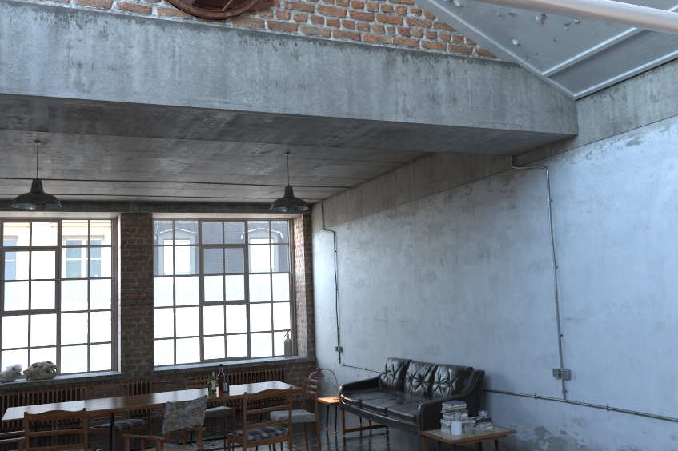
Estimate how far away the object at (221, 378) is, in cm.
857.1
